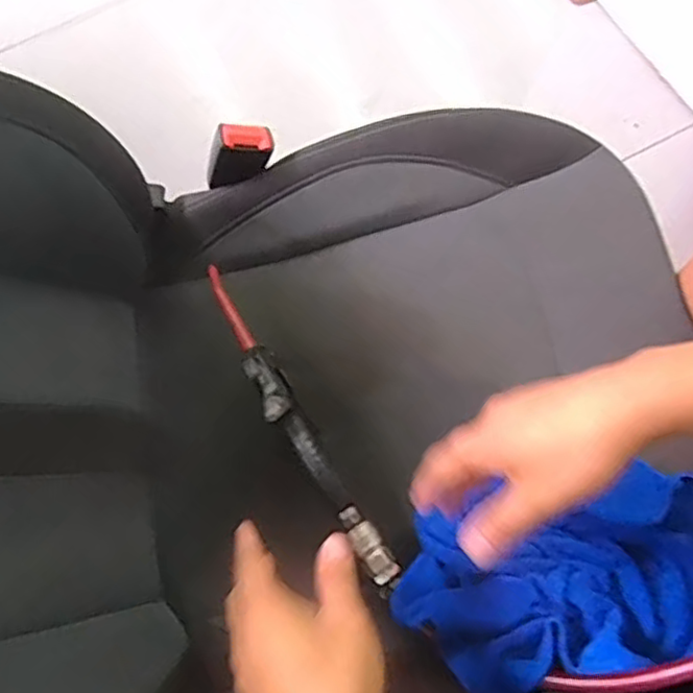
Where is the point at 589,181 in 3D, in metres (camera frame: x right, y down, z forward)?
(0.217, -0.148, 0.615)

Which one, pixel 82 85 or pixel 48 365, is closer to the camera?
pixel 48 365

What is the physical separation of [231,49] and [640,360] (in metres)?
0.983

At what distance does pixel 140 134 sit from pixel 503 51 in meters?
0.628

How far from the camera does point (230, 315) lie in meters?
0.595

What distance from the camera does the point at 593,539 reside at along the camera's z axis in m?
0.517

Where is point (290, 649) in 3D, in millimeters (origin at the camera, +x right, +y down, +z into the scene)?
(-30, 166, 384)

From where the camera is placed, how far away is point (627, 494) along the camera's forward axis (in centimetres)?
50.4

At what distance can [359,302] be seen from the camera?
61.2 cm

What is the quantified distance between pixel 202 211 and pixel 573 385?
1.218ft

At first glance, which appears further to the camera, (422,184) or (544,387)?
(422,184)

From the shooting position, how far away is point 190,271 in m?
0.635

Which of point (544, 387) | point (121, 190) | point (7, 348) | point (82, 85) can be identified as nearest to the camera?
point (544, 387)

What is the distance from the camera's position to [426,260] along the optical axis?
1.961 ft

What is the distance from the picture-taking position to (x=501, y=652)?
0.486 meters

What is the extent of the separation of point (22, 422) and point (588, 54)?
100.1 centimetres

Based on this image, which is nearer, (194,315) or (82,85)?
(194,315)

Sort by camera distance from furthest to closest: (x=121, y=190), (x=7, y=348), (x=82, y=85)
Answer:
(x=82, y=85) > (x=121, y=190) > (x=7, y=348)

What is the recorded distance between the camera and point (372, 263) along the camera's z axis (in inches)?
24.04

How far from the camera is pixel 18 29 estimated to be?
1093mm

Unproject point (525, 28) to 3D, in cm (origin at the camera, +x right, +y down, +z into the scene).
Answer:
(29.6, -52.5, 113.3)

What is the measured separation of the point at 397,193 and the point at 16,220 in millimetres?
304

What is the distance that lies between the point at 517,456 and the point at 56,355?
35.1cm
